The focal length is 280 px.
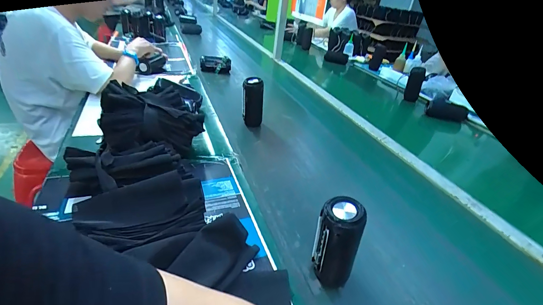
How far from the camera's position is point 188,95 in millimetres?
783

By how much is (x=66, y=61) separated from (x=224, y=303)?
2.609 ft

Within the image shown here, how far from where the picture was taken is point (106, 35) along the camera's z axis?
1168mm

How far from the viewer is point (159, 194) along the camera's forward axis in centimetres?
48.4

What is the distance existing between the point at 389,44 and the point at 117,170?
257.9cm

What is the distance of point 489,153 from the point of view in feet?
3.800

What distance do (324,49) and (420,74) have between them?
2.717 ft

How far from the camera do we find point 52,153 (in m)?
0.921

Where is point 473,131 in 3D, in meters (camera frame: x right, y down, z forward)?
(0.782, -0.082, 1.094)

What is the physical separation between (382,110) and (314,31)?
62.7 centimetres

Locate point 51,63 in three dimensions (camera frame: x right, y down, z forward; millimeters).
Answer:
(-598, -242, 768)

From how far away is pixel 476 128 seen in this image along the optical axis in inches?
42.67

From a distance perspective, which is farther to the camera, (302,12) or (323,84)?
(323,84)

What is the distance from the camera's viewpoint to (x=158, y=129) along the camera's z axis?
0.600 meters

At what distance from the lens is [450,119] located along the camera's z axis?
1161 millimetres

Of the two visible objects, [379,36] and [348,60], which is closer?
[348,60]

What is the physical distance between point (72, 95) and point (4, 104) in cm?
121.6

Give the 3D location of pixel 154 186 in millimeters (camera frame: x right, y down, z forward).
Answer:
(-200, 58, 480)

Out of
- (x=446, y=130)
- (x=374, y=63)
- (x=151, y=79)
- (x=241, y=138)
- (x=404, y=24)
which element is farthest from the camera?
(x=404, y=24)

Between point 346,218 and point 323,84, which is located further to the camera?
point 323,84

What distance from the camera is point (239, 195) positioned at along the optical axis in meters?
0.589

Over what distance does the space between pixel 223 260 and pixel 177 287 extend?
227mm

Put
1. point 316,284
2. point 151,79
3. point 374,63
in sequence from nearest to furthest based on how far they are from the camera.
point 316,284 < point 151,79 < point 374,63
